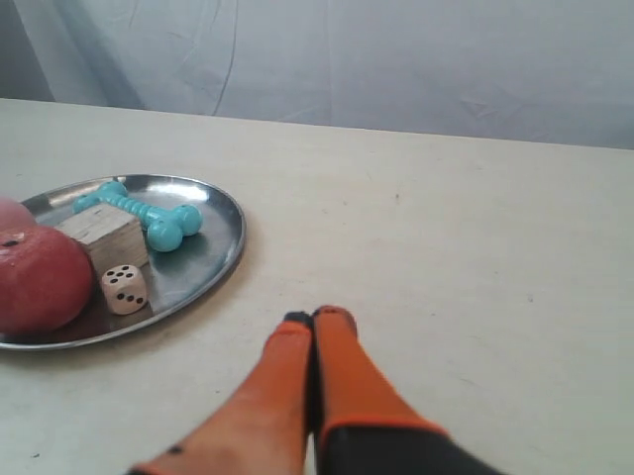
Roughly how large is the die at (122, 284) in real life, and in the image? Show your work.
Actual size ≈ 3.8 cm
Edge pixels: (117, 267), (132, 312)
Size in pixels = √((132 - 117)² + (312 - 267)²) = 47 px
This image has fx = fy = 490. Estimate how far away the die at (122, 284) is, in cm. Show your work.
Distance = focal length × actual size / size in pixels = 490 × 3.8 / 47 = 39.6 cm
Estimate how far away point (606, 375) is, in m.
0.322
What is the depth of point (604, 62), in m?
0.630
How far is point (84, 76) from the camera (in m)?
0.991
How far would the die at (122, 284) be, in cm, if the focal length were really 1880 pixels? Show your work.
Distance = focal length × actual size / size in pixels = 1880 × 3.8 / 47 = 152.0 cm
